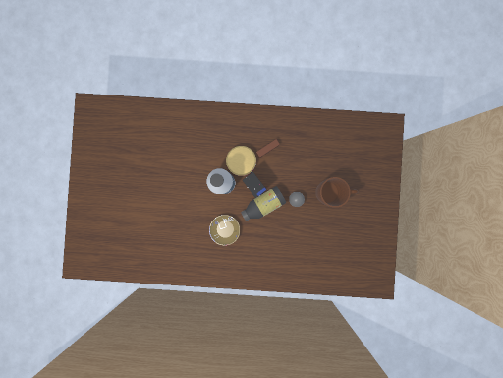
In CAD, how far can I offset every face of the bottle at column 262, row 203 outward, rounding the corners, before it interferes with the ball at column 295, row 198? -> 11 mm
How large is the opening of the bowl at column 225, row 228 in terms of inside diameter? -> 83 mm
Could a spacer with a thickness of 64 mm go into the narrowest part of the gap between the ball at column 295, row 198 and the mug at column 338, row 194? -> no
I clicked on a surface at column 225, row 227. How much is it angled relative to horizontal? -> 0°
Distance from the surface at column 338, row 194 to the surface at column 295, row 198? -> 131 mm
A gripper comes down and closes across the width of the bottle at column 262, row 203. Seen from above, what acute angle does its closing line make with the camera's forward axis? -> 30°
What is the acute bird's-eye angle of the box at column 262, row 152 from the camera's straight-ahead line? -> 57°
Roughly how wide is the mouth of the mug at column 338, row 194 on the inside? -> 71 mm
